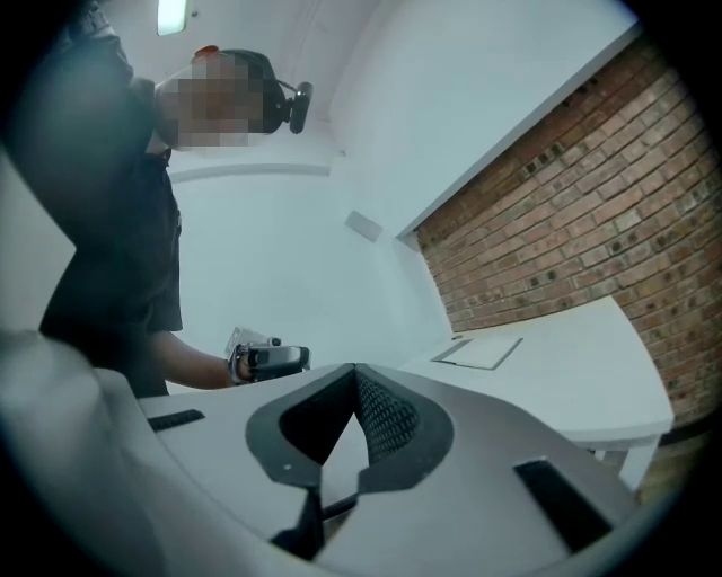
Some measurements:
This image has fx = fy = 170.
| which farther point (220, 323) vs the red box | No red box visible |
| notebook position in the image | (480, 352) |
